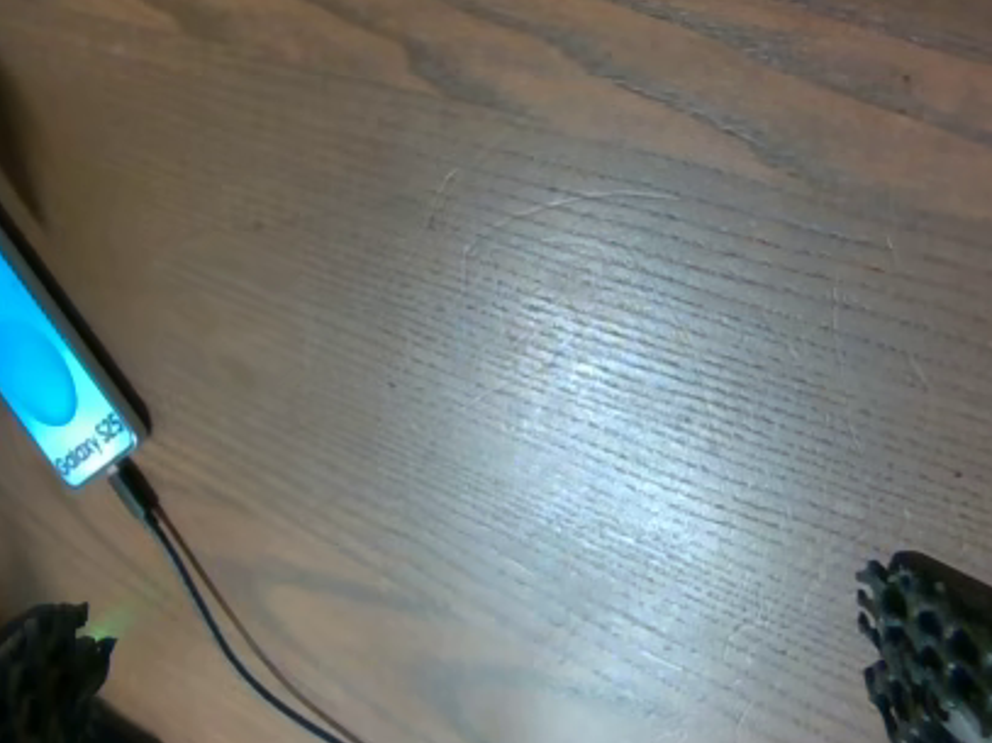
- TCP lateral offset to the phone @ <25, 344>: Left: 17.8 cm.
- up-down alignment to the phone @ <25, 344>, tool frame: Down: 6.1 cm.
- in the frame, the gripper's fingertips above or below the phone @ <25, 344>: Below.
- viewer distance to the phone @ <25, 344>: 32.8 cm.
